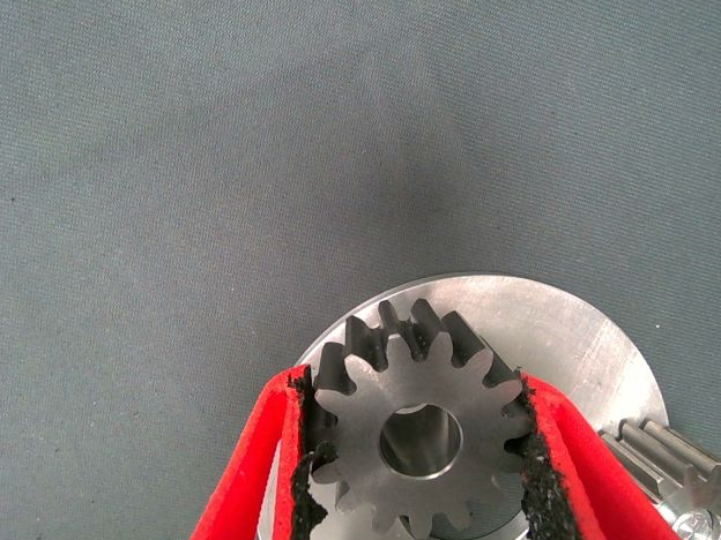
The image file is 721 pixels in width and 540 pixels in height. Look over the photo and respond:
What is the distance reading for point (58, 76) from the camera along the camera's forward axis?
0.421 feet

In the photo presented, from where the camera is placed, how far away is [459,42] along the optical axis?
138 mm

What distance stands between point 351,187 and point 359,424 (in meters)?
0.079

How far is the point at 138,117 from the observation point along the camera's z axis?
132 millimetres

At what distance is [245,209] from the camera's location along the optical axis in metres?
0.138

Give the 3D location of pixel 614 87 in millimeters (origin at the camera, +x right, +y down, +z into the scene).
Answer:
(82, -59, 144)

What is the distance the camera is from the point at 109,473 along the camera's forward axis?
144 mm

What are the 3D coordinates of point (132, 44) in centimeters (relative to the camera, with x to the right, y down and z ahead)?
(-6.5, -6.4, 12.9)

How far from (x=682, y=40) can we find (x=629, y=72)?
20 mm

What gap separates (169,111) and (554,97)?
0.118 meters

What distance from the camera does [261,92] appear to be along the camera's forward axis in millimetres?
134

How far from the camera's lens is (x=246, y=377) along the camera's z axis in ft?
0.474

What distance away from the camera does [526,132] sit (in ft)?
0.469

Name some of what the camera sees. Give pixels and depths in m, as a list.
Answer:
- smaller gear (422, 440): 0.091 m

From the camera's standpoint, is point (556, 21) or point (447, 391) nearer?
point (447, 391)

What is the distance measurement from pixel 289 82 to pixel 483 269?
0.275 feet

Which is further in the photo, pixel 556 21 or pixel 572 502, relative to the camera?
pixel 556 21
